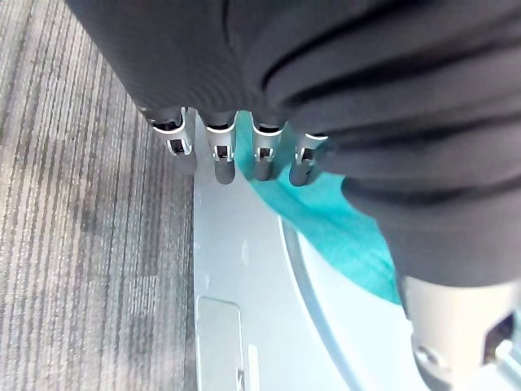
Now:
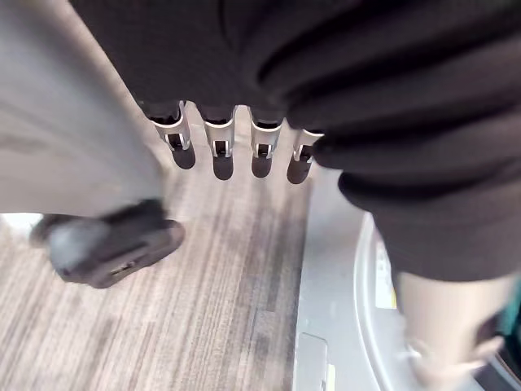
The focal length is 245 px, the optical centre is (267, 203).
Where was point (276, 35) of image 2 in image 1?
on the gripper
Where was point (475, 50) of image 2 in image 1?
on the gripper
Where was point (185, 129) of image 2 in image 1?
moved
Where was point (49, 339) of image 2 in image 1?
out of view
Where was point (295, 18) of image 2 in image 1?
on the gripper
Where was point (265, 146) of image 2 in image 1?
moved
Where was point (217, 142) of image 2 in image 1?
moved
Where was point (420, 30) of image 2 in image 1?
on the gripper
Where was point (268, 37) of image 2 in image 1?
on the gripper
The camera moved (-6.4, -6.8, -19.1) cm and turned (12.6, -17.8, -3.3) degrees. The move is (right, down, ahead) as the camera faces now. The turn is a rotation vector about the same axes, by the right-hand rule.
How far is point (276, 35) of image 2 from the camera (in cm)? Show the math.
Match in image 1: it moves with the camera, so can't triangulate
Depth by eye ≈ 4.8 cm
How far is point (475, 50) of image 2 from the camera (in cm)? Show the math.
Match in image 1: it moves with the camera, so can't triangulate
Depth by eye ≈ 3.9 cm
